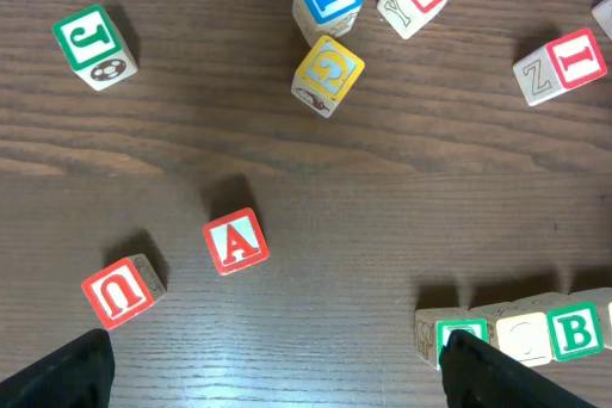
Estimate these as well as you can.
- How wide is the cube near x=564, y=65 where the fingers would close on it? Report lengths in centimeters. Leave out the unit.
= 2.9
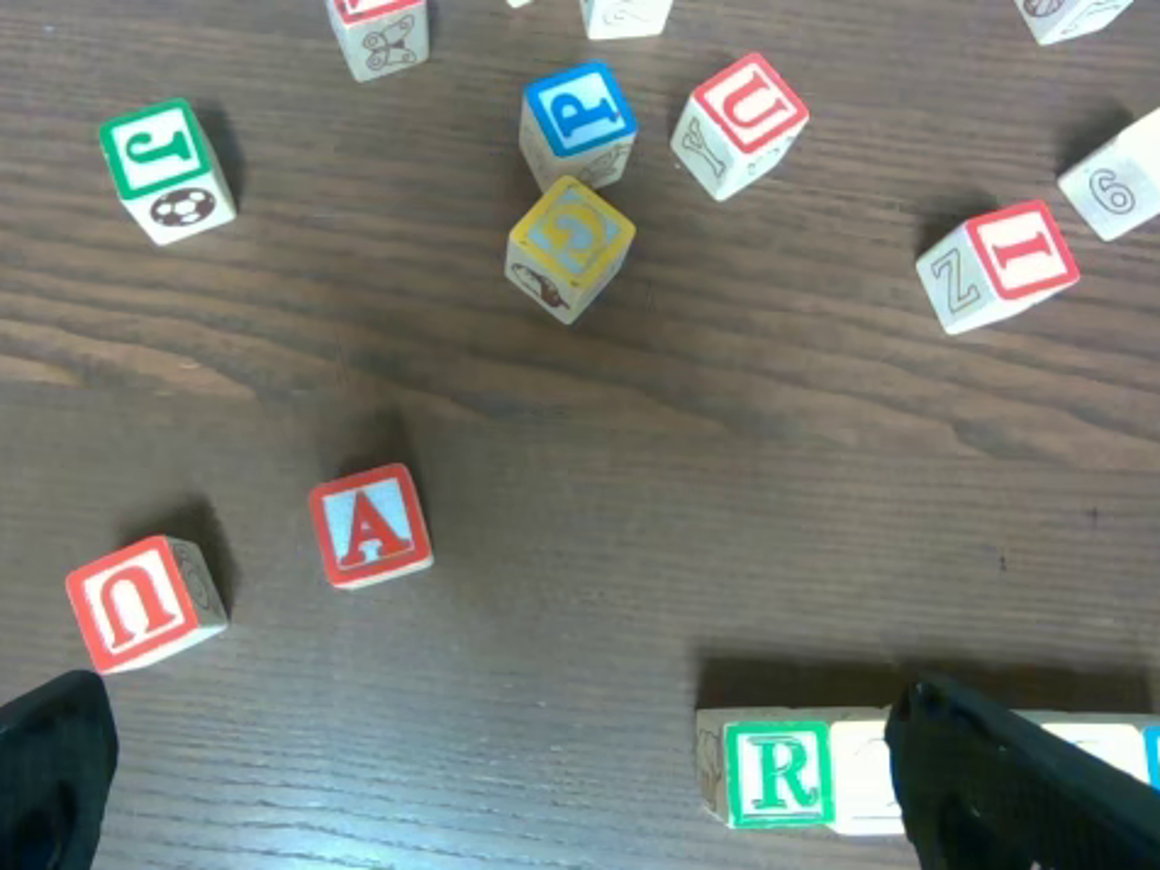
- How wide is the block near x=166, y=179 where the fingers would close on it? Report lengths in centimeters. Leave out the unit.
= 3.2
